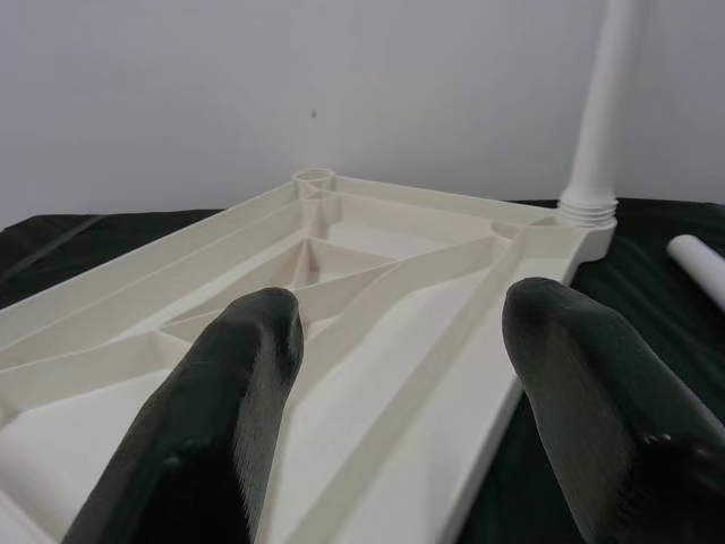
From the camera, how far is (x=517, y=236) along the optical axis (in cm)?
42.2

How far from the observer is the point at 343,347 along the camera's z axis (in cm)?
33.5

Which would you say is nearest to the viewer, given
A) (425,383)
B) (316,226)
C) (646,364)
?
(646,364)

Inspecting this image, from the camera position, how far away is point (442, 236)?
0.471m

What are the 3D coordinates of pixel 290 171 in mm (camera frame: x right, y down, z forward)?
(-99, -129, 600)

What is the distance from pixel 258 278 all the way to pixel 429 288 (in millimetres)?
147

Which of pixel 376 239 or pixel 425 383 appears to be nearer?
pixel 425 383

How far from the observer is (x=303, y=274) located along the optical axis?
0.410m

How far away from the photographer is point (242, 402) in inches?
2.42

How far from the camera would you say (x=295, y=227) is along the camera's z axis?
496 mm

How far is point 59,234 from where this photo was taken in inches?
21.41

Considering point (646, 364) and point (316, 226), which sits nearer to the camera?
point (646, 364)

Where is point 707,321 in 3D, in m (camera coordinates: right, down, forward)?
(0.260, 0.039, 0.348)

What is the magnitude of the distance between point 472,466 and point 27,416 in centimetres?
27.5

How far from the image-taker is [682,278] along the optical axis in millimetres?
405

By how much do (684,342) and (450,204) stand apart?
0.249m

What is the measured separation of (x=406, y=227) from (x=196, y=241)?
21.4cm

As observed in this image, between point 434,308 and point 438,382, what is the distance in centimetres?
8.7

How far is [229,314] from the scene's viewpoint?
0.083 metres

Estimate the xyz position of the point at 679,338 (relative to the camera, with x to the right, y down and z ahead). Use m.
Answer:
(0.227, 0.049, 0.331)

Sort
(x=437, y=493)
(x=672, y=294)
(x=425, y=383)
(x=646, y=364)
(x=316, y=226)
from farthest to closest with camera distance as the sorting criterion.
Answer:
(x=316, y=226) > (x=672, y=294) > (x=425, y=383) > (x=437, y=493) > (x=646, y=364)

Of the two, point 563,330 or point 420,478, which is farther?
point 420,478

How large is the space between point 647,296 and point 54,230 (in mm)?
638
